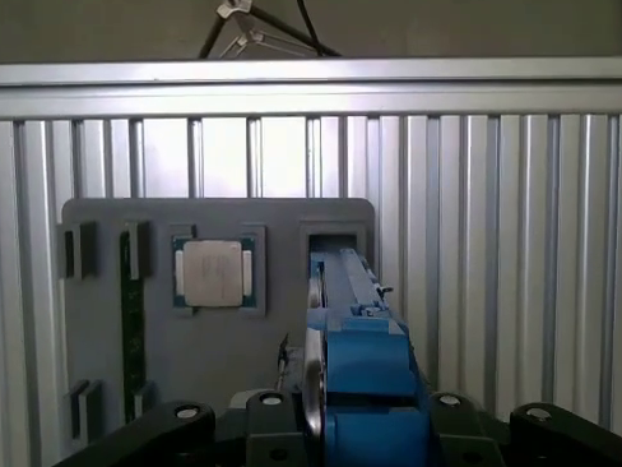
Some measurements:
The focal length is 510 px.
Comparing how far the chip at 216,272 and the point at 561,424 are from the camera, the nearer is the point at 561,424.
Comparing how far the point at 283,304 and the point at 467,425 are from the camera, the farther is the point at 283,304.
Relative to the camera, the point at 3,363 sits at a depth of 347 millimeters.
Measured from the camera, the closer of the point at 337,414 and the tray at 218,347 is the point at 337,414.
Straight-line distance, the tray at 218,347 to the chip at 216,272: 54 millimeters.
